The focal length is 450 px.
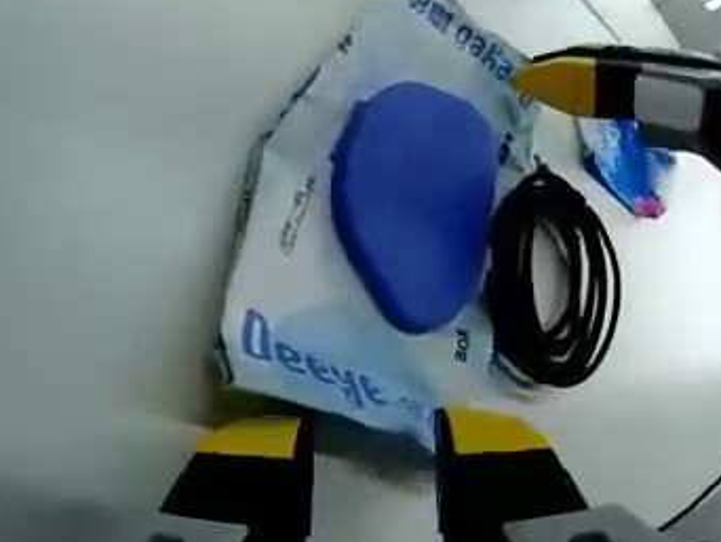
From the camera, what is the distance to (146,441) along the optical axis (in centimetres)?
11.0

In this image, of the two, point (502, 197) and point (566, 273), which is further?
point (566, 273)

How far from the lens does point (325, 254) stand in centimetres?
14.4

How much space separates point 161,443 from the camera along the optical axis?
0.11m

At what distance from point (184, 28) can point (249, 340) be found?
11.5 centimetres

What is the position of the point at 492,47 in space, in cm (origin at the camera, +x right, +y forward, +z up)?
(7.0, 20.7, 11.7)

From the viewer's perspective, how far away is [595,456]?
0.22 meters

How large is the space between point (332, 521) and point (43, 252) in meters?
0.12

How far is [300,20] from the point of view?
0.550 feet

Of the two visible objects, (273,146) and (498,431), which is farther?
(273,146)

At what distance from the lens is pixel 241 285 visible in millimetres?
116

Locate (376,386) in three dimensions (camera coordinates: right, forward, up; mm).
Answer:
(5, 138, -37)

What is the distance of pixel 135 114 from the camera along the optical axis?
12.4 centimetres

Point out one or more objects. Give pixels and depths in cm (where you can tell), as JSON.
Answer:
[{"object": "coiled black cable", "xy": [551, 279]}, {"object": "small blue wrapper", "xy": [625, 163], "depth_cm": 31.8}]

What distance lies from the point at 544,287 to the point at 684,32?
161.7 centimetres

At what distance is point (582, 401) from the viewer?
22.3cm

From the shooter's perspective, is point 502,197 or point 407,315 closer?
point 407,315

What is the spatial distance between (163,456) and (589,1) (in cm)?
60.4
